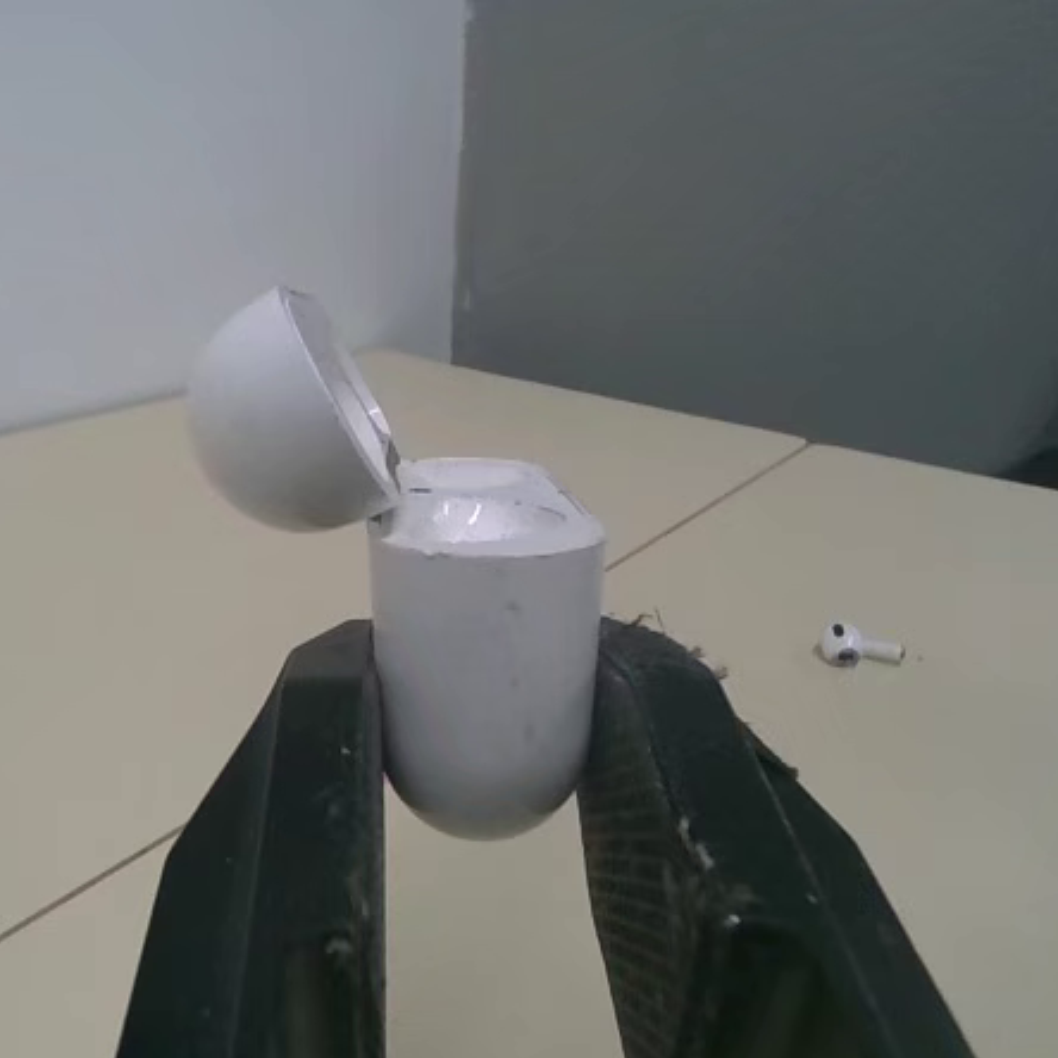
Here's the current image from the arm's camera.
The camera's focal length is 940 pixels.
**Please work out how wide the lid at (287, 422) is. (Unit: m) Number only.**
0.016

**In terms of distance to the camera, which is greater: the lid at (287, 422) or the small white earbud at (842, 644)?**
small white earbud

